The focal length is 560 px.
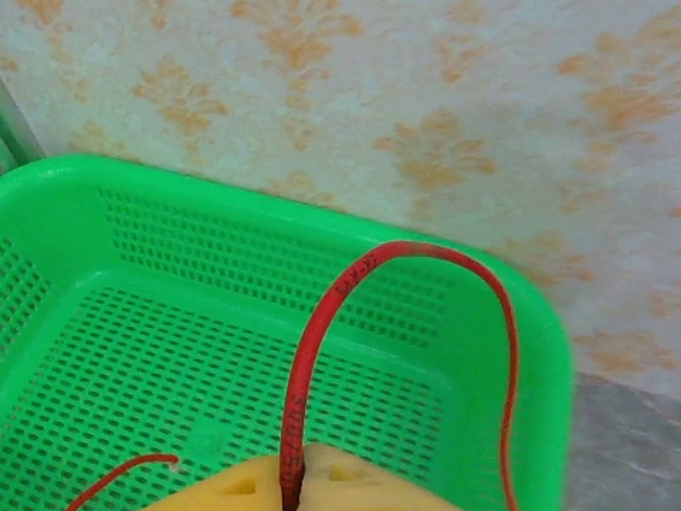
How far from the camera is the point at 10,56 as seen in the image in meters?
0.32

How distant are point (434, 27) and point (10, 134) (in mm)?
290

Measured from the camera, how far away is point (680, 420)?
0.38m

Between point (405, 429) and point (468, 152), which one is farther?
point (405, 429)

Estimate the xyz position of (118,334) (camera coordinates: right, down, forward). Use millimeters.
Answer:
(-162, 57, 393)

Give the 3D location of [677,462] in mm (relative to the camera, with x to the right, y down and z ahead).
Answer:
(209, 129, 360)

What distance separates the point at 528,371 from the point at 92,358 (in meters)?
0.29

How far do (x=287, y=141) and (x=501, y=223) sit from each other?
125 mm

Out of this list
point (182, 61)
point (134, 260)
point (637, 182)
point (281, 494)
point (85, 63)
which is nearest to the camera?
point (281, 494)

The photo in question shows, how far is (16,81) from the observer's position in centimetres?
33.7

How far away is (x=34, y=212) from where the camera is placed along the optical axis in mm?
361

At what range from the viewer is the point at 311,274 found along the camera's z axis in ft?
1.20

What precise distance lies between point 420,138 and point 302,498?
0.23 meters

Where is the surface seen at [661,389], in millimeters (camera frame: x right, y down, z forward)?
(210, 89, 381)

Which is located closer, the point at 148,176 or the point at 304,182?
the point at 304,182

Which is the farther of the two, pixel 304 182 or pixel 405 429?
pixel 405 429

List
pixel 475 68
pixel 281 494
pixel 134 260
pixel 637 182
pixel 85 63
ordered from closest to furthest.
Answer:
1. pixel 281 494
2. pixel 475 68
3. pixel 637 182
4. pixel 85 63
5. pixel 134 260

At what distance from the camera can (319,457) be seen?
86 mm

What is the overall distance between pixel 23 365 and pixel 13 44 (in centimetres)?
21.5

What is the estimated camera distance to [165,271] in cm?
40.9

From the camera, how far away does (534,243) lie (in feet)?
1.03

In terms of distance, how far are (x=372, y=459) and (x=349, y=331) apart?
0.283 feet

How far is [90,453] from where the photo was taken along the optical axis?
34.4 centimetres
